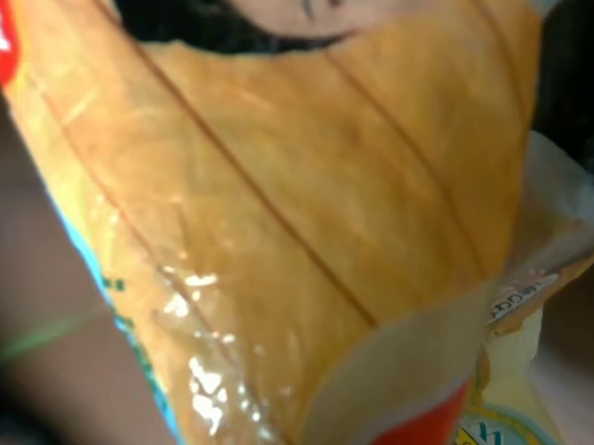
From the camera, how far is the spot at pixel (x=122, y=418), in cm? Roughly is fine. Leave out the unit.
30
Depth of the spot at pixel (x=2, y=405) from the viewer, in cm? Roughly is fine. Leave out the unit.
36
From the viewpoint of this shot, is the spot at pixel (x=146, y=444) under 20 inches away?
yes
